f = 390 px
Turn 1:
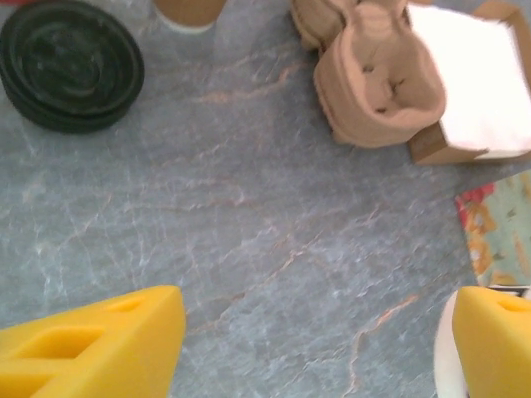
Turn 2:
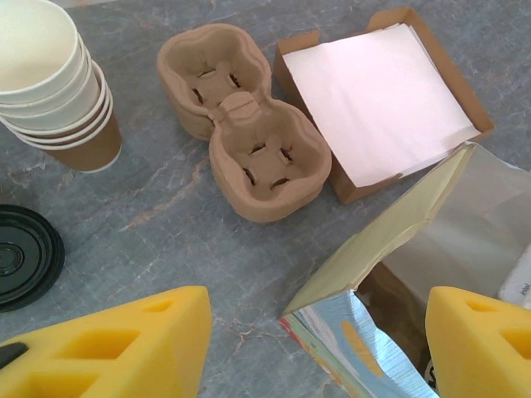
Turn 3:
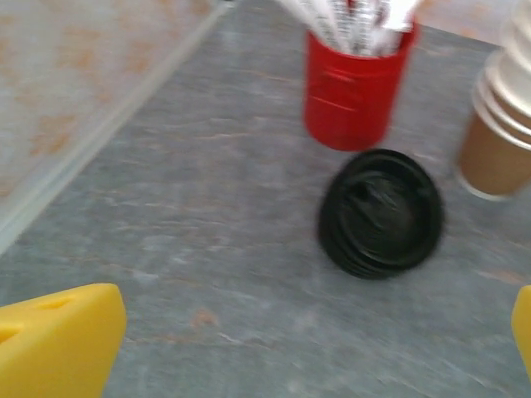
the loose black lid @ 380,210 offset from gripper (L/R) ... 0.046 metres right
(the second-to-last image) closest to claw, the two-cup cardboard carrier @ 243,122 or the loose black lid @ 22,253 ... the two-cup cardboard carrier
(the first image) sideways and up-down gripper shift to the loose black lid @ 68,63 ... 0.183 metres left and 0.011 metres up
